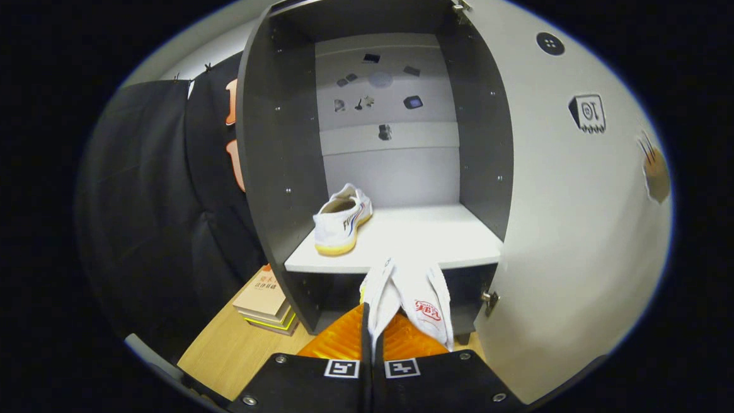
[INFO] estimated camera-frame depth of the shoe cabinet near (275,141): 28.7 centimeters.
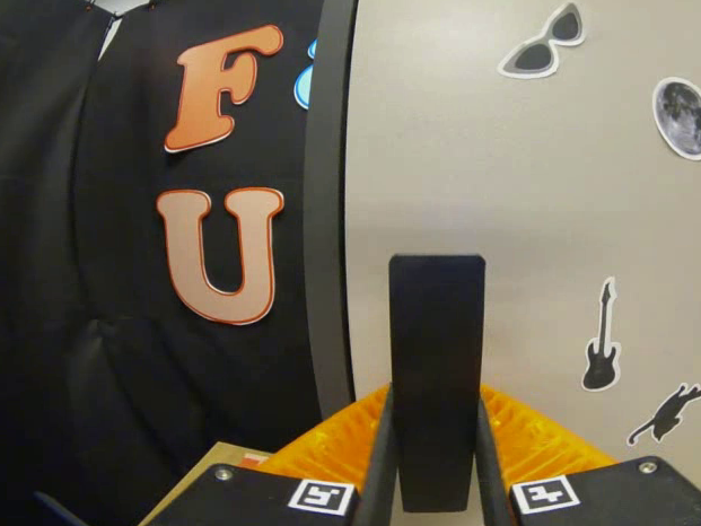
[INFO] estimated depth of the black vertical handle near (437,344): 11.1 centimeters.
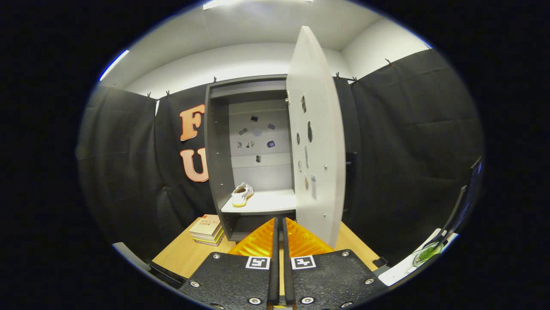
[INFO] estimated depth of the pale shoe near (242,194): 57.7 centimeters.
